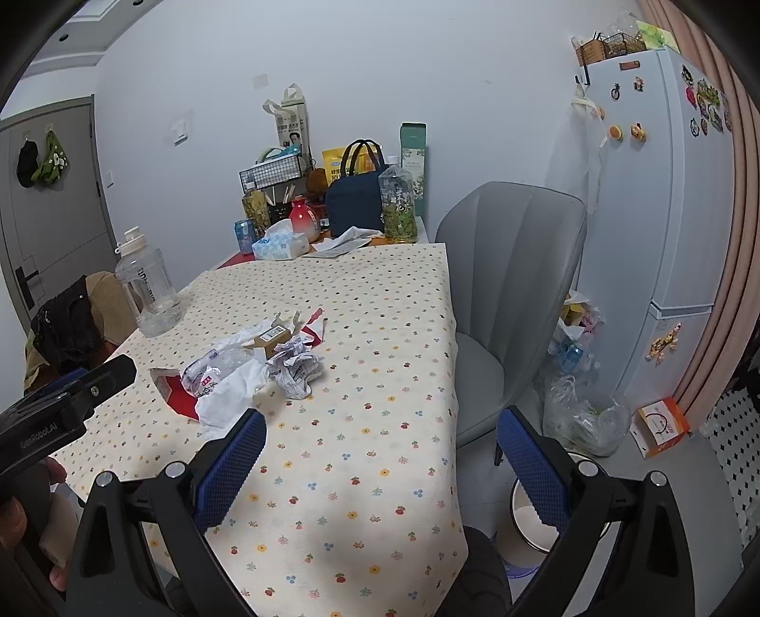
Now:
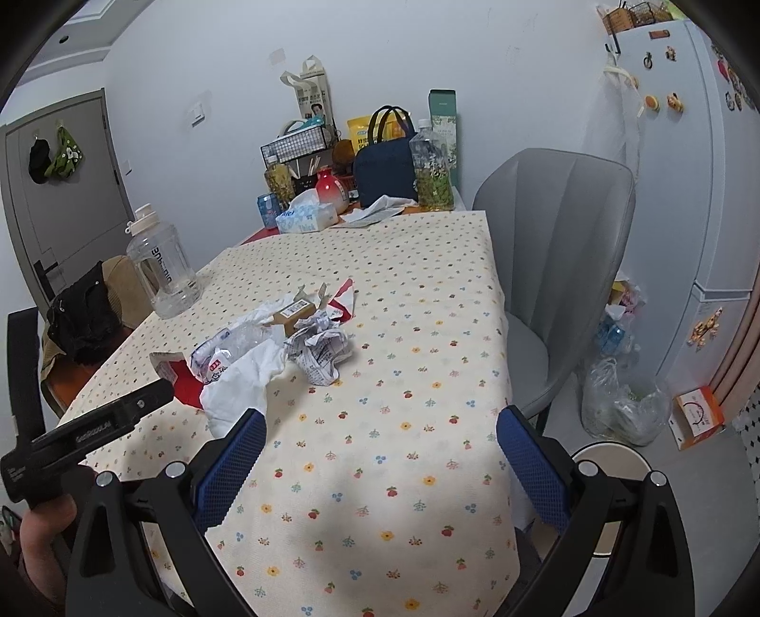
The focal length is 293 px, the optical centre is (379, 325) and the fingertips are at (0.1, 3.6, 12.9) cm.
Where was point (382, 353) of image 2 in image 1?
[347, 373]
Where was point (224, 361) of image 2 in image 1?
[214, 378]
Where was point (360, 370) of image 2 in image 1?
[328, 387]
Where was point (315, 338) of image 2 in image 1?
[292, 359]
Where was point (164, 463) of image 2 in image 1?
[163, 464]
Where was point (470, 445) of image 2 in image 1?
[418, 445]
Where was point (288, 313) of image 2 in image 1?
[267, 338]
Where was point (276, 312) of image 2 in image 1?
[256, 336]
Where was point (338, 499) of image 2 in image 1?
[313, 488]
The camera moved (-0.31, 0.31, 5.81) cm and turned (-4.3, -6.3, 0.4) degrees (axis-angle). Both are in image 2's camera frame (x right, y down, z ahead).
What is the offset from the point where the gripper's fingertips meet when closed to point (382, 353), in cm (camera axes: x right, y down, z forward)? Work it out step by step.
In image 1: (347, 373)
Lens distortion: small
With the camera's turn undone = (347, 373) rotated by (4.3, 6.3, -0.4) degrees = (380, 351)
Shift in x = 380 − 382 = -2 px, too small to triangulate
Depth ≈ 28.9 cm
Right of the camera = (x − centre x) × depth / focal length = (382 − 379) × 28.9 / 293 = 0.3 cm
Down from the camera = (y − centre y) × depth / focal length = (353 − 325) × 28.9 / 293 = 2.8 cm
Offset = (right, down, depth) − fingertips = (0.3, 2.8, 28.9) − (0.1, 3.6, 12.9) = (0.2, -0.8, 16.0) cm
Would the fingertips close on that exact spot? no
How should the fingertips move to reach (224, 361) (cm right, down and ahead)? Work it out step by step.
In image 1: (214, 378)
Lens distortion: too large to triangulate
Depth ≈ 25.4 cm
Right of the camera ≈ -15.1 cm
Down from the camera ≈ 3.5 cm
Offset = (right, down, depth) − fingertips = (-15.1, 3.5, 25.4) − (0.1, 3.6, 12.9) = (-15.2, -0.1, 12.5) cm
Would the fingertips close on that exact spot? no
